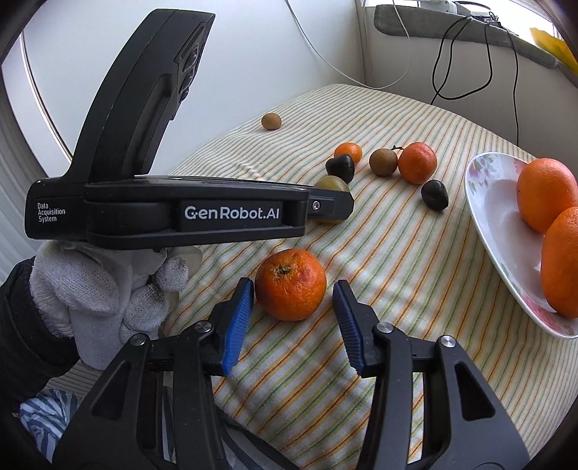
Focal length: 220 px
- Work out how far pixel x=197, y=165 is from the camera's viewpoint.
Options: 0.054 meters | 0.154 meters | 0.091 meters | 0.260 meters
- 0.260 meters
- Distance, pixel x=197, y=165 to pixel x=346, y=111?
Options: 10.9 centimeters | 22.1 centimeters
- 22.1 centimeters
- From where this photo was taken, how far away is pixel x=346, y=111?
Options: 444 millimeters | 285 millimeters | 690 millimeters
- 285 millimeters
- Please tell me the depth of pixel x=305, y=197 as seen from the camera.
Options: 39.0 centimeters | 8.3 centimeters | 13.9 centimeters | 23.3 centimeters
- 8.3 centimeters
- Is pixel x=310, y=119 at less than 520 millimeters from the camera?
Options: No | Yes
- Yes
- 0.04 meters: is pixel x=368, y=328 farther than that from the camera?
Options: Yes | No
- Yes
